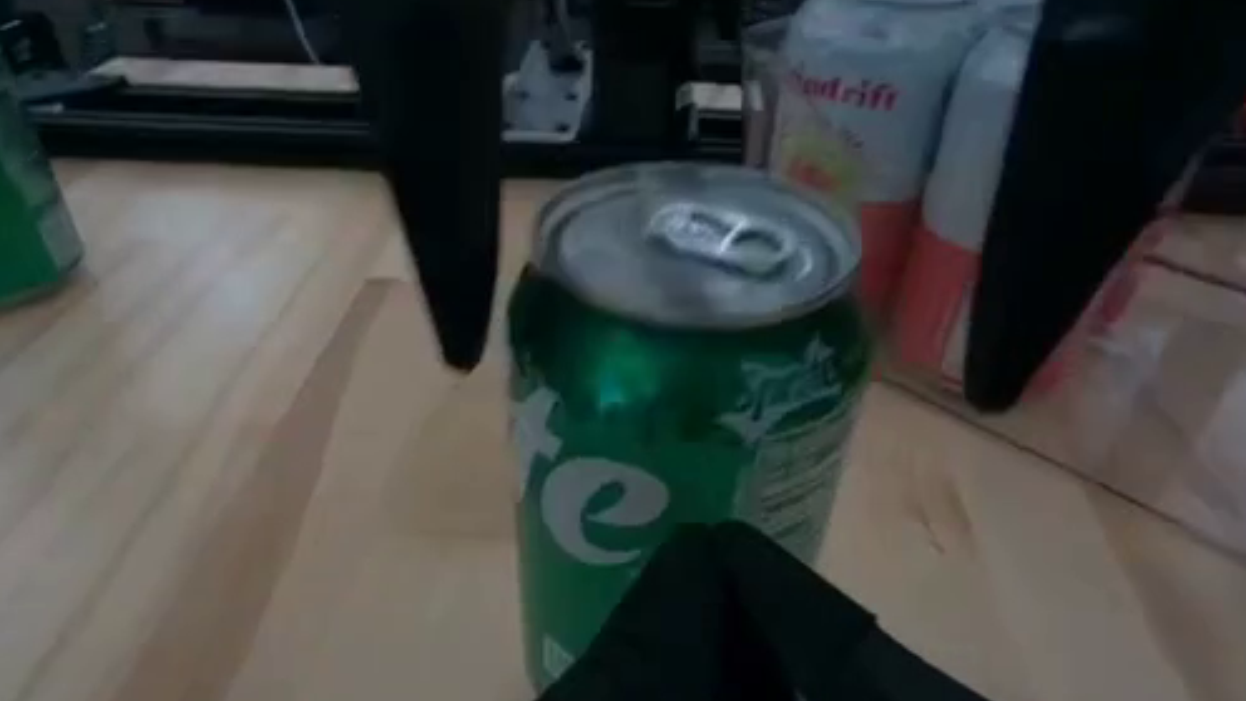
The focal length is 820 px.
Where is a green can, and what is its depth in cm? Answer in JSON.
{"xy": [689, 345], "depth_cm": 11.5}
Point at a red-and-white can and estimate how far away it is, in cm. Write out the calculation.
Position in the image: (885, 21)
Edge pixels: (779, 101), (933, 148)
Apparent size = √((933 − 779)² + (148 − 101)²) = 161 px
True size ≈ 5.5 cm
Distance = focal length × true size / apparent size = 820 × 5.5 / 161 = 28.0 cm
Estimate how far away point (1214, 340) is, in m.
0.340
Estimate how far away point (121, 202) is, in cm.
41.5
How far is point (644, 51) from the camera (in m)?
0.411
